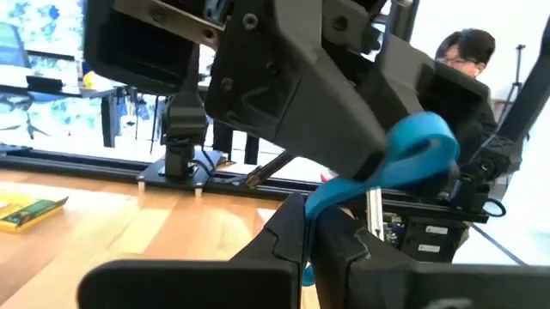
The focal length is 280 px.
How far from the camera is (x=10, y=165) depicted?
0.53 metres

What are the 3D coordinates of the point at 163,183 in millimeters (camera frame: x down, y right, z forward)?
(49, -215, 524)

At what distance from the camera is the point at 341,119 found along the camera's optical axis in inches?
2.66

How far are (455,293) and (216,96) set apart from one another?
0.330 ft

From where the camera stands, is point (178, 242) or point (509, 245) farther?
point (509, 245)

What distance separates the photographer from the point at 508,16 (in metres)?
2.49

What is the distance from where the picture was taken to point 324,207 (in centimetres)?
8.9

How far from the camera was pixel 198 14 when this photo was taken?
0.12 m

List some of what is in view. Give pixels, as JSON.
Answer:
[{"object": "person", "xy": [464, 53]}]

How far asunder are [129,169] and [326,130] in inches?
23.54

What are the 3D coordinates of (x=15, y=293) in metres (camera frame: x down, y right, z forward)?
(0.140, -0.269, 0.284)

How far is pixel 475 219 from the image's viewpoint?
0.57 meters

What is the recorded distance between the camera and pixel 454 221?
561 mm

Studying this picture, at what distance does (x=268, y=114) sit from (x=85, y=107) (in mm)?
3560

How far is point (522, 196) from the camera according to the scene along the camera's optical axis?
2779 millimetres

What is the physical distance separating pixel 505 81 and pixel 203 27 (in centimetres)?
341.4

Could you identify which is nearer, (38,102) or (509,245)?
(509,245)

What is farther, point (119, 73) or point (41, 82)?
point (41, 82)
